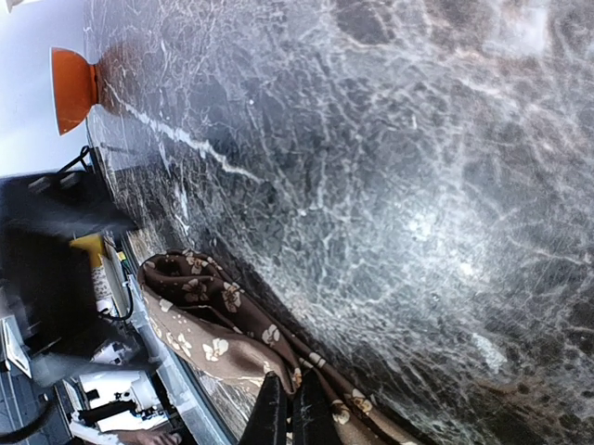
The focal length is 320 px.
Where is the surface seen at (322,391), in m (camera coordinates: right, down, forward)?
(0.009, 0.046, 0.078)

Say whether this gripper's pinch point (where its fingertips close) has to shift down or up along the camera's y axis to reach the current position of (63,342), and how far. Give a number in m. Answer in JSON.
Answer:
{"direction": "down", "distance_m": 0.022}

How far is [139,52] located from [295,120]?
13.8 cm

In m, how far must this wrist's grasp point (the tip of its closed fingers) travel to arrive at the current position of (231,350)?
0.022

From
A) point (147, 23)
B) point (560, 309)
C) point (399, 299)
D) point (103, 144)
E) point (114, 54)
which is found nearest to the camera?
point (560, 309)

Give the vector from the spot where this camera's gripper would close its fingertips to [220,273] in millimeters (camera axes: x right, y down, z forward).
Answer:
(-27, -32, 29)

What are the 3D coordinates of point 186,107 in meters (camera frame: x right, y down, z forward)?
(-0.040, -0.046, 0.115)

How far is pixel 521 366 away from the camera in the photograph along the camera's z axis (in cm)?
4.1

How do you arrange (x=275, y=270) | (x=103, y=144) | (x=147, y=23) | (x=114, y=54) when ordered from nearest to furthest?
(x=275, y=270), (x=147, y=23), (x=114, y=54), (x=103, y=144)

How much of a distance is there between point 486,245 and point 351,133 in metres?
0.032

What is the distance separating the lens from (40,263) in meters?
0.144

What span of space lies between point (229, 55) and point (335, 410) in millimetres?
105

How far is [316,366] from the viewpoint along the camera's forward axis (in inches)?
3.41

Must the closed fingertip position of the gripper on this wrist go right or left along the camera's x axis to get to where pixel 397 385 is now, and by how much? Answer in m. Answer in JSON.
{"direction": "right", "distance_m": 0.026}

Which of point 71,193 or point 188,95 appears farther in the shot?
point 71,193

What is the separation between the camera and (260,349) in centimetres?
9.2

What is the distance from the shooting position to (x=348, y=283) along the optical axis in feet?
0.232

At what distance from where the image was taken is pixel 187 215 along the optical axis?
14.6cm

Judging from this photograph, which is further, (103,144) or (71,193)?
(103,144)

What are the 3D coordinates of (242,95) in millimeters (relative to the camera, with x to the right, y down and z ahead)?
(-13, -35, 83)

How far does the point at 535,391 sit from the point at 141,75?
8.15 inches

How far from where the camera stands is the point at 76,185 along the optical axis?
147 millimetres

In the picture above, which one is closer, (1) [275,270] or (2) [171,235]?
(1) [275,270]

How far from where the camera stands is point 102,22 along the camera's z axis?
235 mm

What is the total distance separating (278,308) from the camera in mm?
100

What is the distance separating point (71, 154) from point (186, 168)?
59.1 centimetres

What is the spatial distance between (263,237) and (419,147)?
0.188ft
